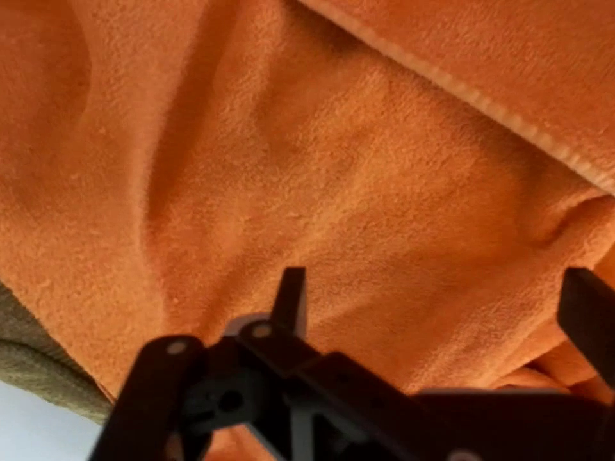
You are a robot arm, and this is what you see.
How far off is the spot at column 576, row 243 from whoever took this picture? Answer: Roughly 18.9 cm from the viewpoint.
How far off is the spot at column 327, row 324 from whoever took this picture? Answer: Roughly 22.5 cm from the viewpoint.
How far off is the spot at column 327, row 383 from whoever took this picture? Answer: Roughly 8.9 cm from the viewpoint.
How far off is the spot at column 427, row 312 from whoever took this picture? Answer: Roughly 21.4 cm from the viewpoint.
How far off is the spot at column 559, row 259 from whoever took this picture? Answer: Roughly 19.2 cm from the viewpoint.
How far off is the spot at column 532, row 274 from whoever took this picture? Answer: Roughly 19.7 cm from the viewpoint.
